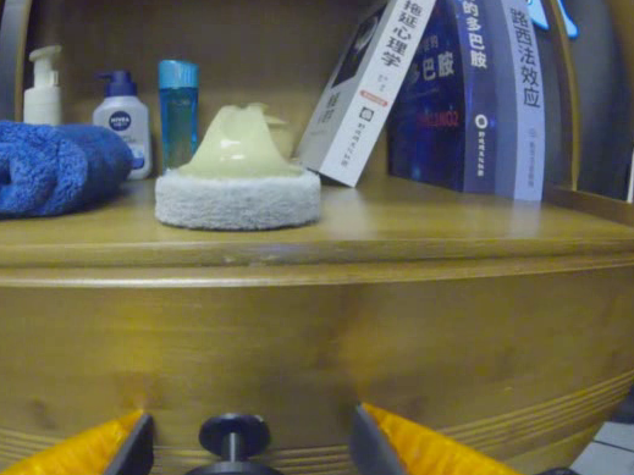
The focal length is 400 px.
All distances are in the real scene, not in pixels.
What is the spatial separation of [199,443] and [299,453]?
42mm

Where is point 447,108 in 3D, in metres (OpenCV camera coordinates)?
(0.125, -0.138, 0.342)

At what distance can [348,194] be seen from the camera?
0.279 meters

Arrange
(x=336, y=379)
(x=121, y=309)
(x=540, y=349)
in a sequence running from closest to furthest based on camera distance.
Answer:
1. (x=121, y=309)
2. (x=336, y=379)
3. (x=540, y=349)

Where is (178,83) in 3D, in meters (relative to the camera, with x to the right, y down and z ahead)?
(-0.128, -0.176, 0.348)

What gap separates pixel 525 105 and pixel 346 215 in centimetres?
22.7

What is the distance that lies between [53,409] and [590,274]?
0.808ft

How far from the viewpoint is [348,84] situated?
349mm

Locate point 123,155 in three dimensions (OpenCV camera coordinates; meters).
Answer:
(-0.141, -0.073, 0.269)

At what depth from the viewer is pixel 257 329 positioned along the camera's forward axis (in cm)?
12.8

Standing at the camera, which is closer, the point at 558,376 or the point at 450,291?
the point at 450,291

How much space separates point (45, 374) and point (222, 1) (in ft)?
1.680

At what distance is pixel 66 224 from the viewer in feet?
0.528

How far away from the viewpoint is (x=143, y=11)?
400mm

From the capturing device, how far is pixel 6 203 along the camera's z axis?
6.39 inches

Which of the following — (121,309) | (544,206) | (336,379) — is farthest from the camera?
(544,206)

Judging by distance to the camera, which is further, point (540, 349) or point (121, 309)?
point (540, 349)

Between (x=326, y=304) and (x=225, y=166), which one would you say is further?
(x=225, y=166)

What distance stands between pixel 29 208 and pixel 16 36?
0.383 metres

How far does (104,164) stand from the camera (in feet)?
0.712

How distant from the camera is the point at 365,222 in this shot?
0.579ft

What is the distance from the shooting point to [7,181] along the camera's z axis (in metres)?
0.163

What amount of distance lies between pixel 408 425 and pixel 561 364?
0.103m
